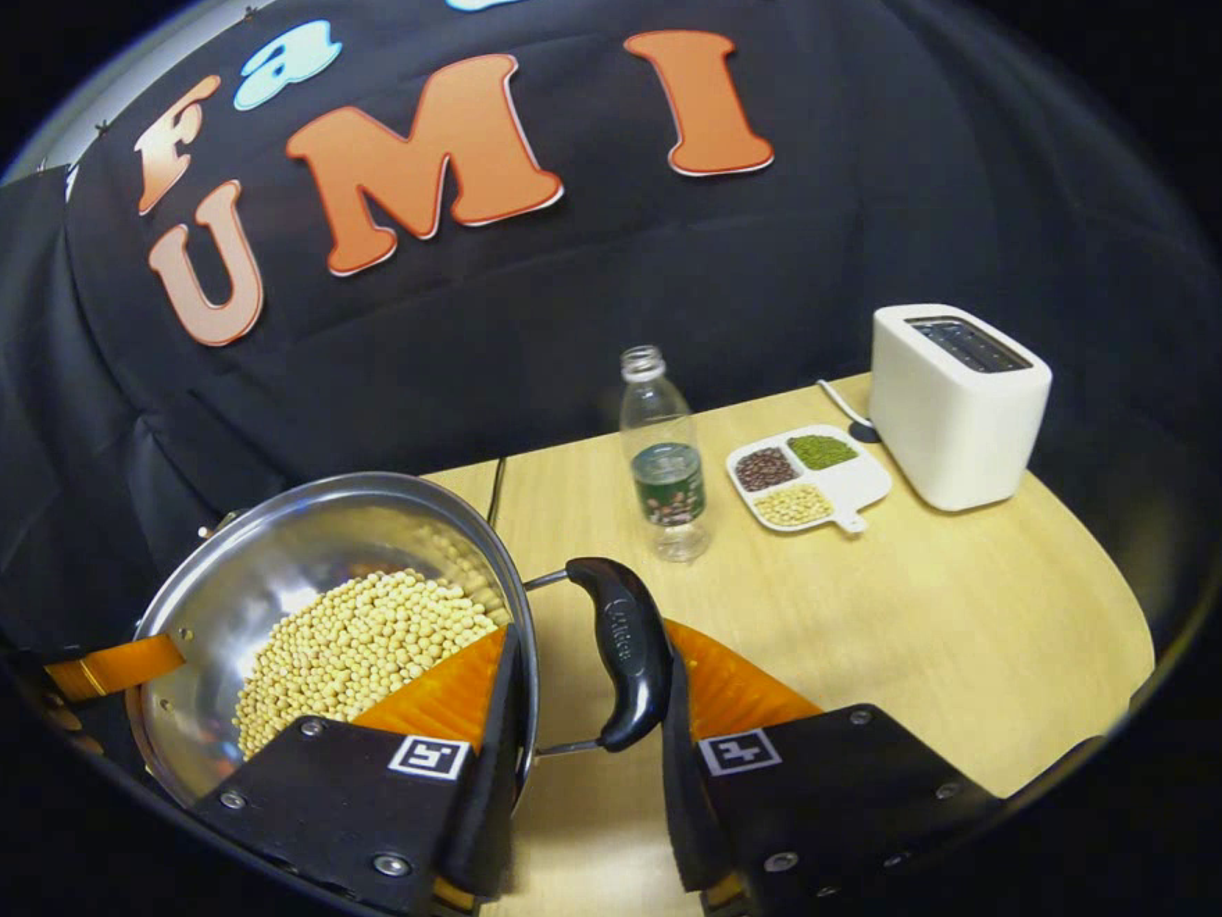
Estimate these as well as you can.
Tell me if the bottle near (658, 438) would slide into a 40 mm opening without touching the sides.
nope
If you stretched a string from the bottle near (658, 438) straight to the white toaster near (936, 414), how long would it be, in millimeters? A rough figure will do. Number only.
268
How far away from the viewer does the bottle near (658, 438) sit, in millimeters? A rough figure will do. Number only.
353
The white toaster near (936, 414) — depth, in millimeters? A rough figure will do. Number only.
309
